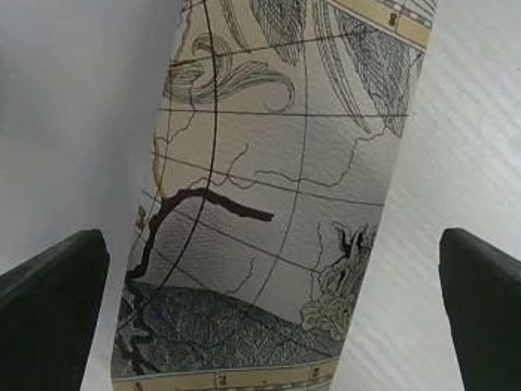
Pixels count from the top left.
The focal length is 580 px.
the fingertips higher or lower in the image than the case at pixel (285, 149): Lower.
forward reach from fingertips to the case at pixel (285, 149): 0.7 cm.
